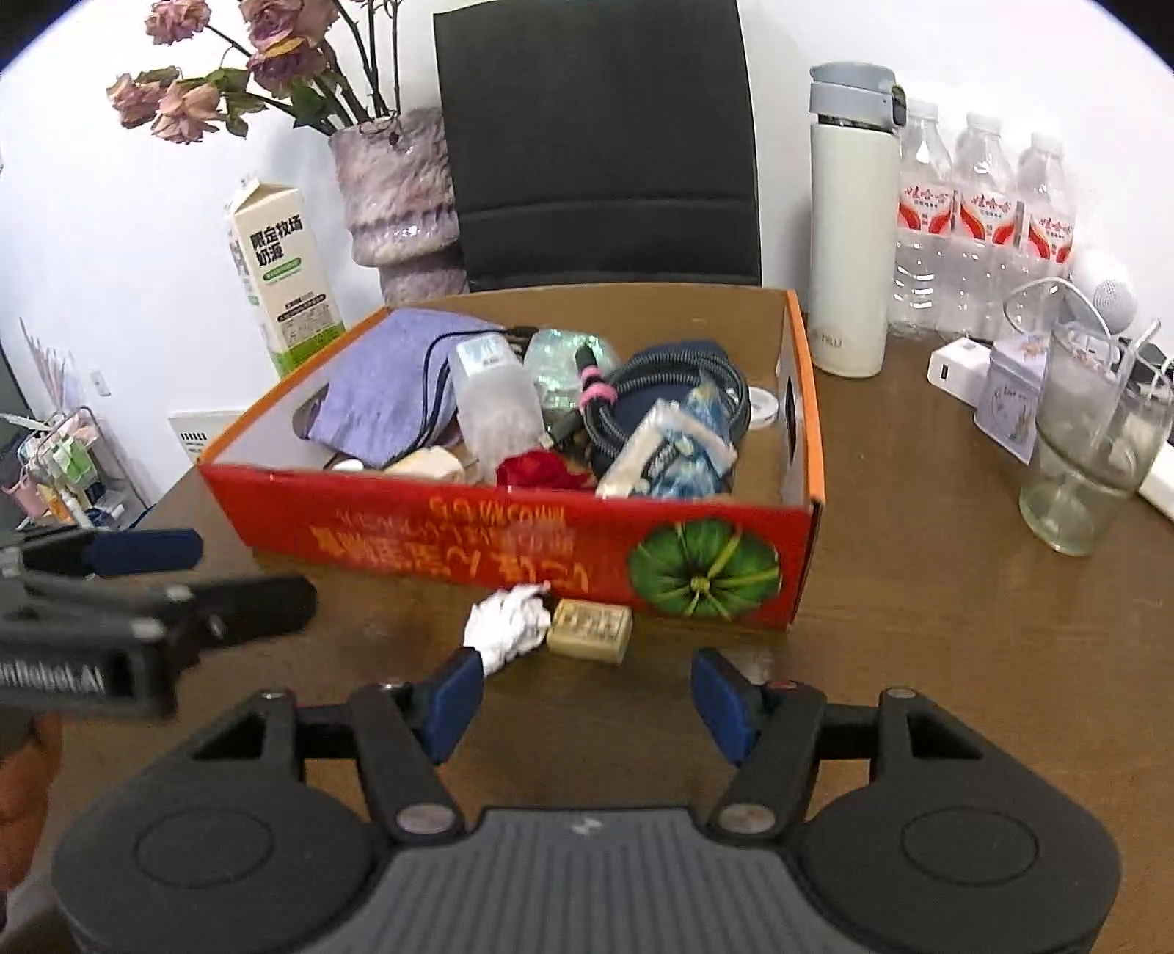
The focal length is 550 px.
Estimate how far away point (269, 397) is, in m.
0.313
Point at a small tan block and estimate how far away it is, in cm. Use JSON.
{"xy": [591, 628], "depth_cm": 21.9}
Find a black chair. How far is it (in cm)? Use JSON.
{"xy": [595, 140], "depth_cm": 33.8}
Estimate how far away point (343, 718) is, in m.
0.085
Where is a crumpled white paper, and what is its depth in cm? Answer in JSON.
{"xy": [511, 624], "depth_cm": 21.0}
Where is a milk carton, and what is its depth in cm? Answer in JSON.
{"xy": [283, 279], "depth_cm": 41.2}
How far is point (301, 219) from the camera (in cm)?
39.7
